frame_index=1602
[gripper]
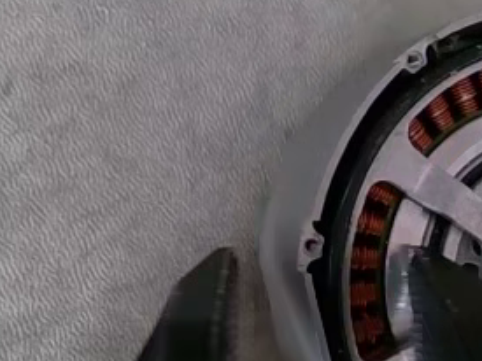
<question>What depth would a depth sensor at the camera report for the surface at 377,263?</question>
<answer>0.103 m</answer>
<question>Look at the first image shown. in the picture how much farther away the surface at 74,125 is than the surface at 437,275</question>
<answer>0.032 m</answer>
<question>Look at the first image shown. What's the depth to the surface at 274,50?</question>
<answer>0.131 m</answer>
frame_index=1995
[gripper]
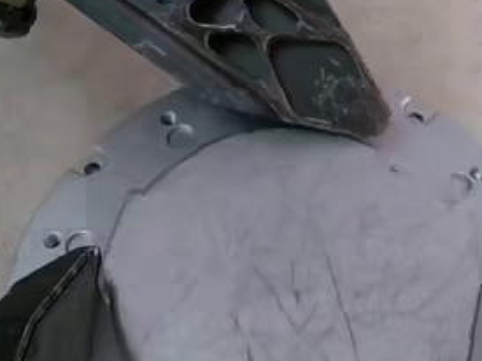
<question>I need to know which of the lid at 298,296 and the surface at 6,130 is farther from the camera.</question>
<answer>the surface at 6,130</answer>
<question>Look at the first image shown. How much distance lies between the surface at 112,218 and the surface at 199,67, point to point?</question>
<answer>0.031 m</answer>
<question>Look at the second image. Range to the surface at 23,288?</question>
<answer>0.091 m</answer>
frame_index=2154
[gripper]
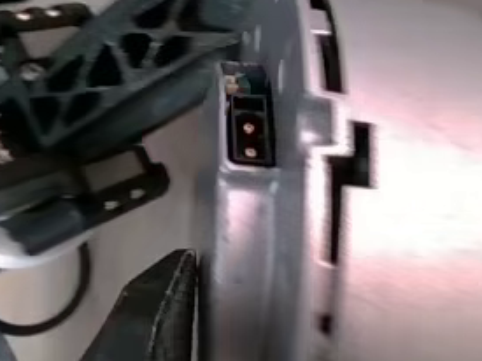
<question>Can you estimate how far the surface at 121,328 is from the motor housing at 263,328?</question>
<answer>0.018 m</answer>
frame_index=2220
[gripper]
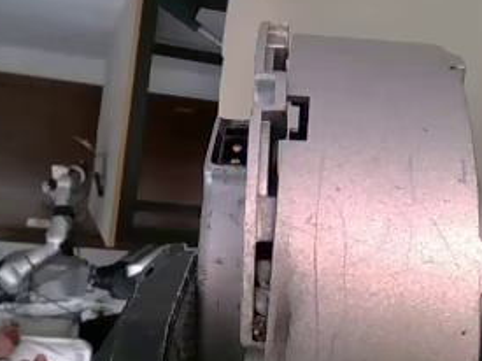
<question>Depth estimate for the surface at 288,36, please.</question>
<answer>0.098 m</answer>
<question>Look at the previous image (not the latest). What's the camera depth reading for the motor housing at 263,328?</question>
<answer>0.085 m</answer>
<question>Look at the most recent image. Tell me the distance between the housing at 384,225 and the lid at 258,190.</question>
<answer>0.016 m</answer>
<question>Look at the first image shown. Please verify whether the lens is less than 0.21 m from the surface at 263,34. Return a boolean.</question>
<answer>true</answer>
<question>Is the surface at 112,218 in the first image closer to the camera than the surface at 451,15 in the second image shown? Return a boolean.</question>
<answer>true</answer>
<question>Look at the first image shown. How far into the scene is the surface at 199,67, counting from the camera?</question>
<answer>0.127 m</answer>
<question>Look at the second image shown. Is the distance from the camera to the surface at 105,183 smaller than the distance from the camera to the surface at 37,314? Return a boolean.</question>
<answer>false</answer>
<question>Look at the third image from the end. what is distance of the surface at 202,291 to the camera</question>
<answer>0.102 m</answer>
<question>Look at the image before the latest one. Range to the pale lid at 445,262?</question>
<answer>0.070 m</answer>
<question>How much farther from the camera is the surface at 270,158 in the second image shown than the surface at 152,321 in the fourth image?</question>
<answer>0.040 m</answer>
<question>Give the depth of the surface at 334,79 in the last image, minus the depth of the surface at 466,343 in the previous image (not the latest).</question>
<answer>0.022 m</answer>
